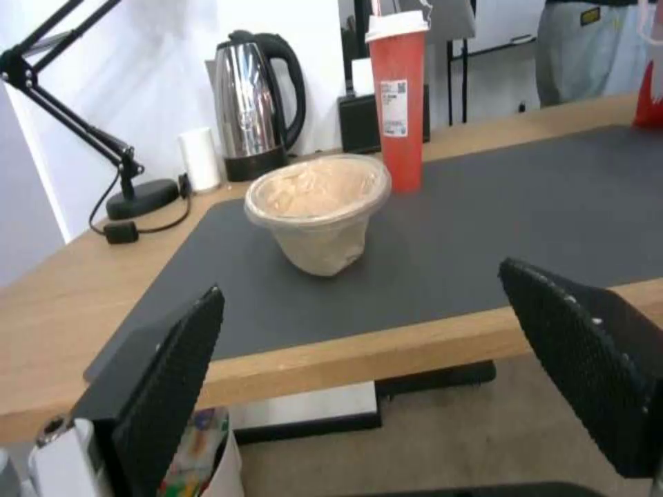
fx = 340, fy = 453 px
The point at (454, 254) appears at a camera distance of 35.3 cm.
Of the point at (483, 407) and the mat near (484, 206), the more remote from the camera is the point at (483, 407).
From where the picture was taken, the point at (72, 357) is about 32.0 cm away.
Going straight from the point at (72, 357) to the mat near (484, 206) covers 47.4 cm.
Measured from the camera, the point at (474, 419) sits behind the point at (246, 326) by 83.7 cm.
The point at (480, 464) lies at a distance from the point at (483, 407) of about 18.9 cm.
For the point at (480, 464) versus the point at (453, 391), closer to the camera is the point at (480, 464).
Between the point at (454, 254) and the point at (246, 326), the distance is 21.5 cm.
